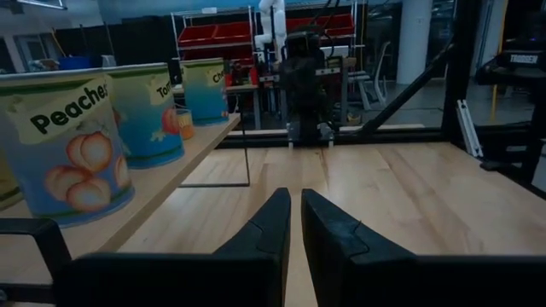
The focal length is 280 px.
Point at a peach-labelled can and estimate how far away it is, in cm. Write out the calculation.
Pixel: (64, 145)
Opposite edges: (47, 73), (78, 224)
Size in pixels = √((78 - 47)² + (224 - 73)²) = 154 px
Actual size ≈ 9.8 cm
Distance from the camera = focal length × actual size / size in pixels = 280 × 9.8 / 154 = 17.8 cm
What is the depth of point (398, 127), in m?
0.83
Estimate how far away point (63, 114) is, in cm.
16.7
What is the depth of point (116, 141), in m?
0.20
